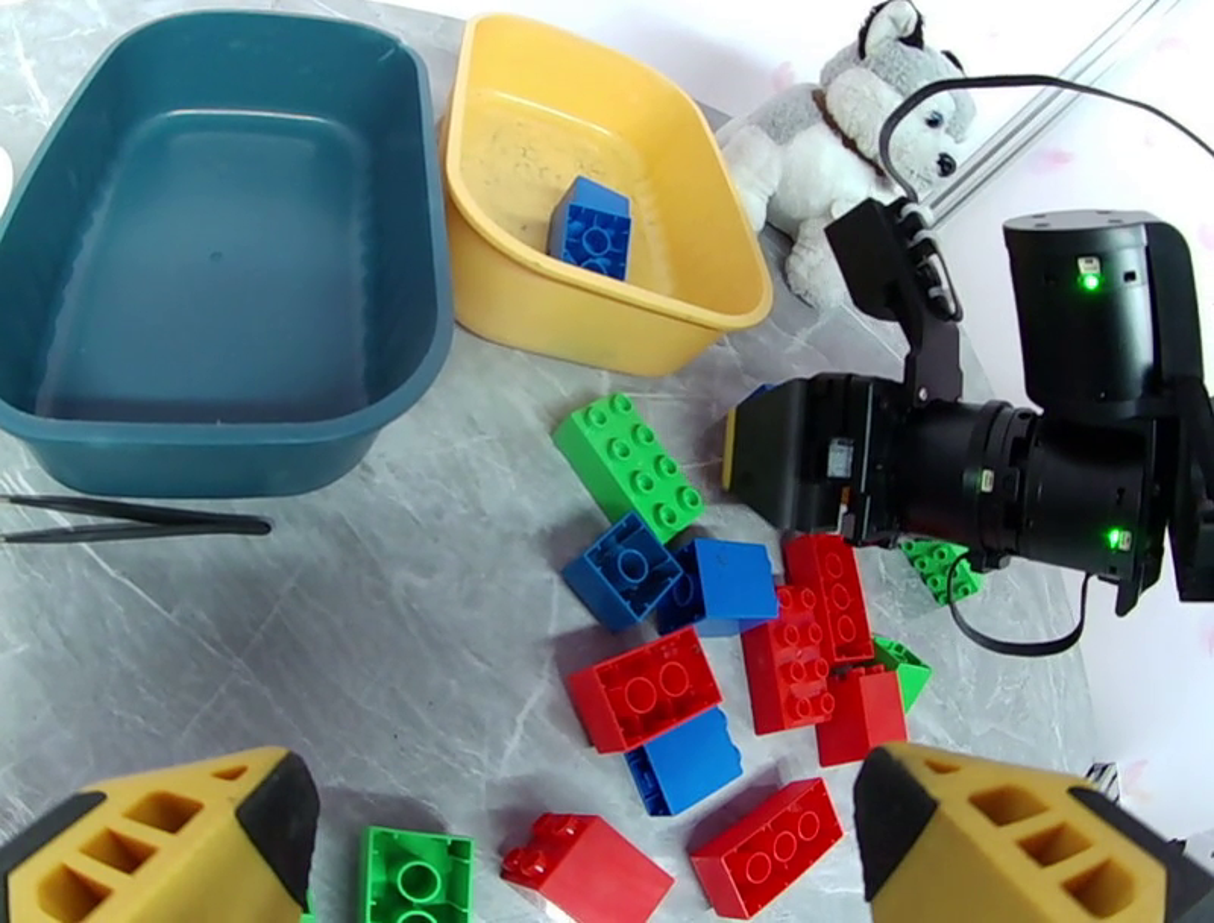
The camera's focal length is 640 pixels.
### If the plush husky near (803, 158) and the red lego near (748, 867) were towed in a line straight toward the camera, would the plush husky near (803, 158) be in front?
no

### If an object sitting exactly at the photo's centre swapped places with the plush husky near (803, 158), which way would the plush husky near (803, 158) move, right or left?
left

